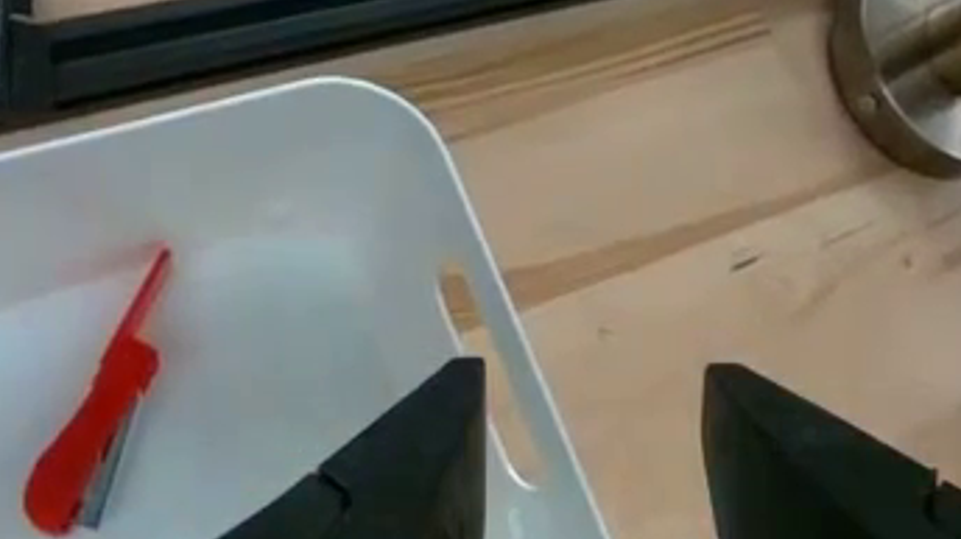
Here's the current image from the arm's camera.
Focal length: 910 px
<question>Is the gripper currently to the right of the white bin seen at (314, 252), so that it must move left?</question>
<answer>Yes.</answer>
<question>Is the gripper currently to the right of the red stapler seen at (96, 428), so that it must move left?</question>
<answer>Yes.</answer>
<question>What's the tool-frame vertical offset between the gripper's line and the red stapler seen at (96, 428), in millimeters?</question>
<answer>Down 57 millimeters.</answer>
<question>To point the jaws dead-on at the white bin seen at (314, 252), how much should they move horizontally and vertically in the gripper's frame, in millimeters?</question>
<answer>Left 69 millimeters; down 33 millimeters.</answer>
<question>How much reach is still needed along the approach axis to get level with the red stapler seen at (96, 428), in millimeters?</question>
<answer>92 millimeters.</answer>
